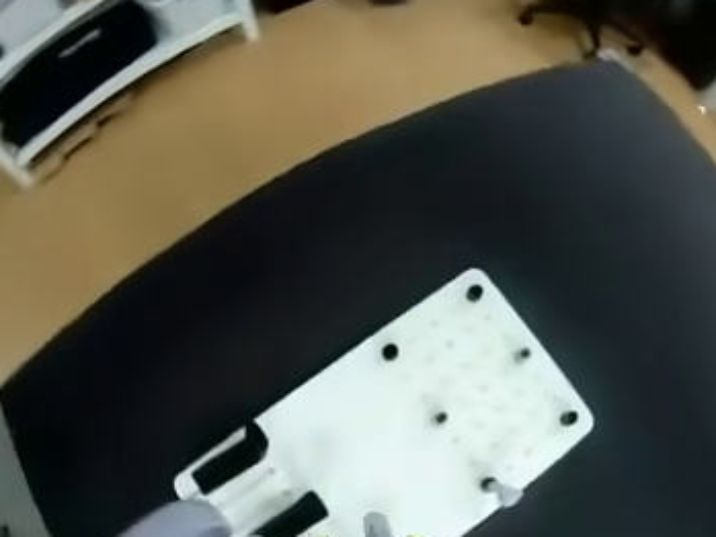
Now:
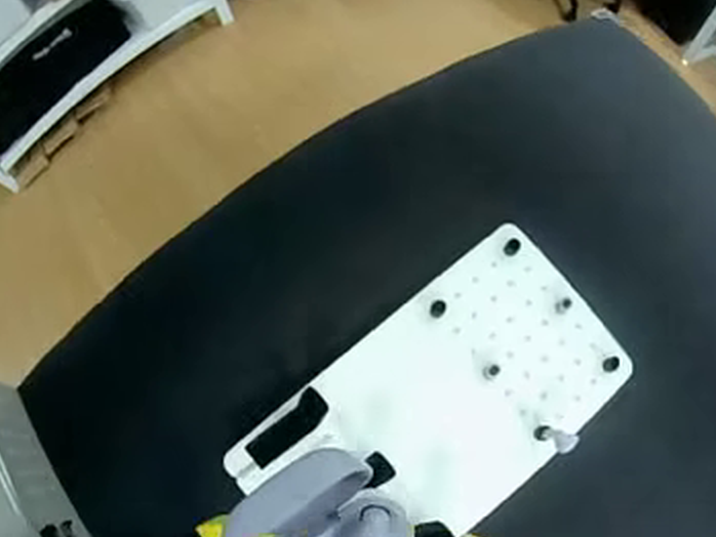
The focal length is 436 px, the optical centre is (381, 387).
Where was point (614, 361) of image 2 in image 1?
[572, 415]
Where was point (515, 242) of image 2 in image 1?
[478, 289]
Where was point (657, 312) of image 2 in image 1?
[626, 367]
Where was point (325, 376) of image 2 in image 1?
[274, 410]
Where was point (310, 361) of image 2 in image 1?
[263, 394]
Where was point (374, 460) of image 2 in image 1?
[306, 499]
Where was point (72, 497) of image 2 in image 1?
[38, 500]
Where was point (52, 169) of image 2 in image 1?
[66, 168]
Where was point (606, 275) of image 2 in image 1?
[573, 326]
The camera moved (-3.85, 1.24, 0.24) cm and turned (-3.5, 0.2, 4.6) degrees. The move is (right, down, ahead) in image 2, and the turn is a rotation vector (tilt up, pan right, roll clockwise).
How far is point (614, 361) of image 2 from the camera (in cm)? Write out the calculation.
Match in image 1: (572, 415)
Lens distortion: too large to triangulate
Depth ~ 30.8 cm
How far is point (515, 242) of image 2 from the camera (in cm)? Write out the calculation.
Match in image 1: (478, 289)
Lens distortion: too large to triangulate
Depth ~ 31.5 cm
